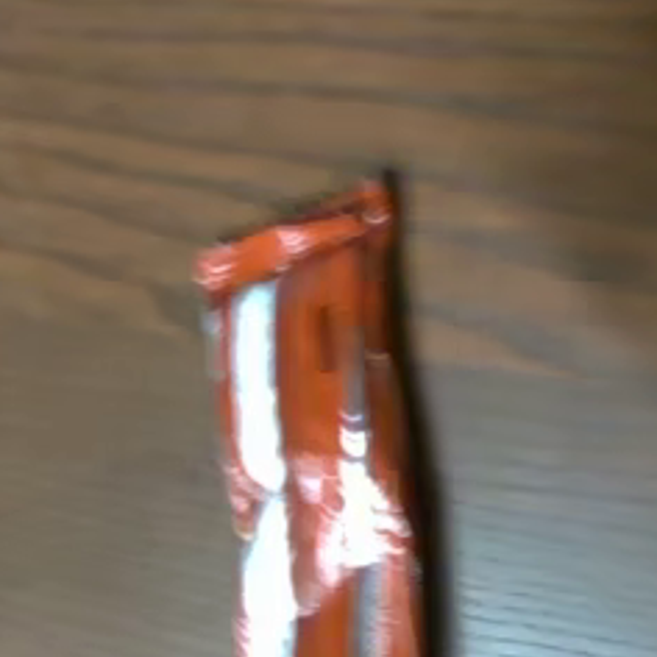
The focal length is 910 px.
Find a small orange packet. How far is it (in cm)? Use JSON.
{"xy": [293, 282], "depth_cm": 20.3}
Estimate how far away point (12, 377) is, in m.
0.252
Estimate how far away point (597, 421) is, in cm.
20.2
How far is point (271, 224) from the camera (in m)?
0.222
